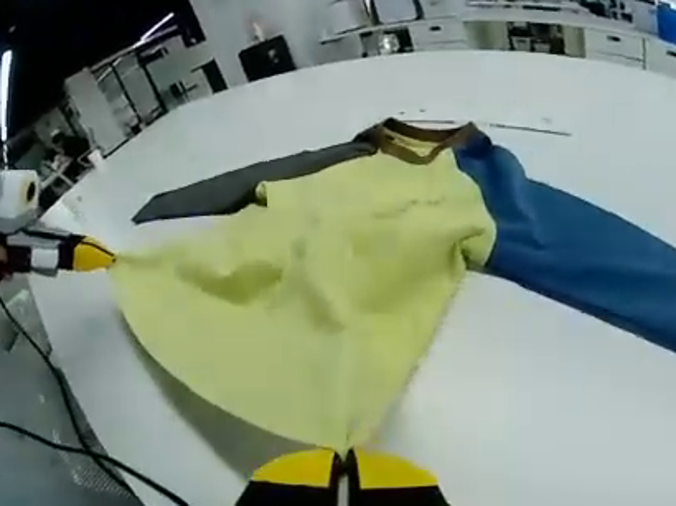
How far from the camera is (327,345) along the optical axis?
18.3cm

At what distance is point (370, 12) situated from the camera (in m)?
2.13

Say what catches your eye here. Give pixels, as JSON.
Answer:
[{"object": "garment", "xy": [320, 284]}]

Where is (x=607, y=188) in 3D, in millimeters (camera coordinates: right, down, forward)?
(279, -75, 279)

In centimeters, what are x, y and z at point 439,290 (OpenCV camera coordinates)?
(7.0, 2.6, 23.3)

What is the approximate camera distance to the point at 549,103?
0.46 metres

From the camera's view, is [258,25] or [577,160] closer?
[577,160]

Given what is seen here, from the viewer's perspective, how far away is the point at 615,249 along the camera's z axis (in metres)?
0.22

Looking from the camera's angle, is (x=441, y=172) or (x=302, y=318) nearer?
(x=302, y=318)

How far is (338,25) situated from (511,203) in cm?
261.1

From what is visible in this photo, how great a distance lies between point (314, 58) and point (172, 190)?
250.5cm

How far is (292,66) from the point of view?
99.22 inches

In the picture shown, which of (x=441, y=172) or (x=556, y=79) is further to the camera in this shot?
(x=556, y=79)

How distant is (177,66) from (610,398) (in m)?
6.41

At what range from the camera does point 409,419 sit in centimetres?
18.4

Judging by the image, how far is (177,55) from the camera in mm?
4704

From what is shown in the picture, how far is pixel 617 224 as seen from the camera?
236 millimetres

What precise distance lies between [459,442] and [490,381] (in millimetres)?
43
